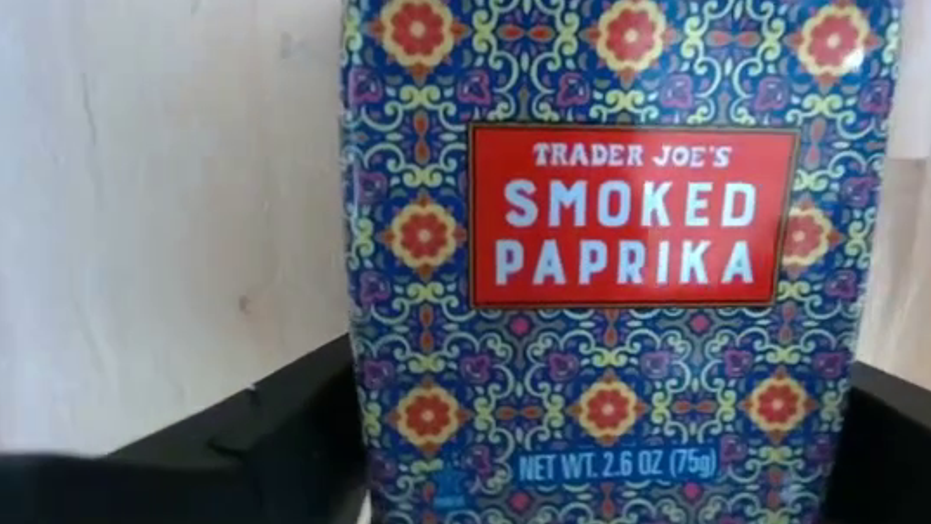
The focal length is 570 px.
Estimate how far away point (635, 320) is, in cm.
6.6
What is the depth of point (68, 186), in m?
0.099
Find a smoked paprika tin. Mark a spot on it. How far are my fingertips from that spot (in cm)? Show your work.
Where the fingertips would meet: pixel (579, 345), depth ≈ 10.9 cm
Smoked paprika tin: pixel (618, 91), depth ≈ 6.0 cm
Forward = object depth - fingertip depth = 6.0 - 10.9 = -4.9 cm
Right of the fingertips ≈ -0.1 cm
Down from the fingertips ≈ -3.5 cm
Straight-line distance = √(forward² + right² + down²) = √((-4.9)² + (-0.1)² + (-3.5)²) = 6.0 cm
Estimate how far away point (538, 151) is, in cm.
6.1
